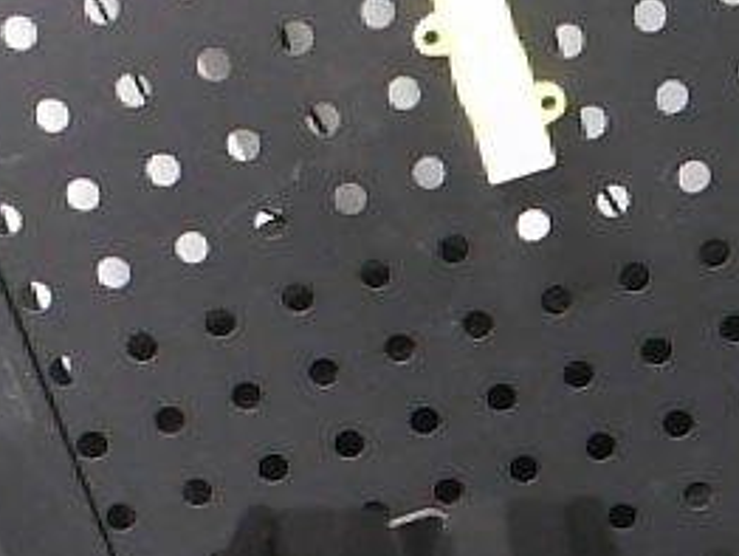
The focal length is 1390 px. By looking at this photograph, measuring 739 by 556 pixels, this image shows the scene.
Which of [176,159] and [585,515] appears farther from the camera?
[176,159]

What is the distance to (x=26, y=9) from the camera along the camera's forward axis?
24.9 cm

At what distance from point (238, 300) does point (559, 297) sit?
2.42 inches

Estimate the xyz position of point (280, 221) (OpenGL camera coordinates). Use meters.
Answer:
(-0.017, 0.011, -0.263)

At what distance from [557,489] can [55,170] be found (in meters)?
0.114

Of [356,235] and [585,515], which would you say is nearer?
[585,515]

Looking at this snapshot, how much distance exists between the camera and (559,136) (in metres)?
0.255

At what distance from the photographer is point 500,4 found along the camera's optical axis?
0.239 meters

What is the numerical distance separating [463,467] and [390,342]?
0.028 metres

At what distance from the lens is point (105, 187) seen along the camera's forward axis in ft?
0.844

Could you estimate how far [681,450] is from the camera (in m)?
0.271

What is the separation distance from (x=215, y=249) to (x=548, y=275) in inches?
2.47

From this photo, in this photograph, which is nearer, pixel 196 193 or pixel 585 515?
pixel 585 515

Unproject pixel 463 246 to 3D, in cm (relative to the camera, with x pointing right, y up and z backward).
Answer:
(1.8, 0.6, -26.5)

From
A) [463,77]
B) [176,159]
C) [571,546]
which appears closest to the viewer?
[571,546]

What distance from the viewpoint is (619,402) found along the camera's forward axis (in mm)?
269

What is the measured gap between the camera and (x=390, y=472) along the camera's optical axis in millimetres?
273

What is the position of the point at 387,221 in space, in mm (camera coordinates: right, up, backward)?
(4, 11, -259)

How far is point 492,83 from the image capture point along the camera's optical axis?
0.237m

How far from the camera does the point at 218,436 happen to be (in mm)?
270

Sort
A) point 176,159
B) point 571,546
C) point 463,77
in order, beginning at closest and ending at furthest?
point 571,546 → point 463,77 → point 176,159

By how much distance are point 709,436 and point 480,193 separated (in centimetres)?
6.6

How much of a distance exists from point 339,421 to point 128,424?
4.0 cm
